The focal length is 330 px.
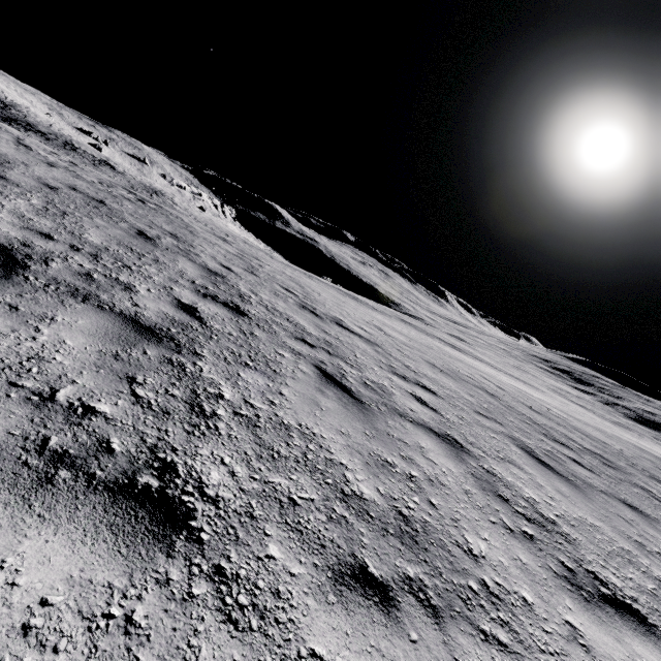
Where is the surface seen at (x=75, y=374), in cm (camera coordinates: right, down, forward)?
(-191, 33, 248)

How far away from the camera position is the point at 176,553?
166cm

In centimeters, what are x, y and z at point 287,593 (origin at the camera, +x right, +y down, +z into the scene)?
(-22, 137, 172)

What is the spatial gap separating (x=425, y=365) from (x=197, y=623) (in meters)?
8.37

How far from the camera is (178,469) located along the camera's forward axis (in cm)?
213

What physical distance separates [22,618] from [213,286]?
18.3 feet

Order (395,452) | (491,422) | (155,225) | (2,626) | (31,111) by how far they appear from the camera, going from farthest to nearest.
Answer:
(31,111) > (155,225) > (491,422) > (395,452) > (2,626)

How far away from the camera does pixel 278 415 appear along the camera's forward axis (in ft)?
10.7

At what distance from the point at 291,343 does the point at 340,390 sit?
4.35 feet

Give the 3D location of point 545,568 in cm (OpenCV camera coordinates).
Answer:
(194, 215, 298)

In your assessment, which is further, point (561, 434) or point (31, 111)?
point (31, 111)

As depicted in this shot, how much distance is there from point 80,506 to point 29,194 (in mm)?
7118

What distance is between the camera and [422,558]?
240 cm

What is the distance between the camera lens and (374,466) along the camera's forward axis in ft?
10.6

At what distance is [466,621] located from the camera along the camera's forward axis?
2072 millimetres

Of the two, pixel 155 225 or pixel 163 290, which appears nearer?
pixel 163 290

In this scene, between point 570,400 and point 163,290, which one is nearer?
point 163,290

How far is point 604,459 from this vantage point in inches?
339

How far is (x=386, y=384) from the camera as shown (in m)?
5.79

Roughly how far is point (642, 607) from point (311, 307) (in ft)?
24.9

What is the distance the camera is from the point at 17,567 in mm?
1323

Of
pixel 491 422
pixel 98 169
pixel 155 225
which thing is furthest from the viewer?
pixel 98 169

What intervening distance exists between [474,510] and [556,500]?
215 cm
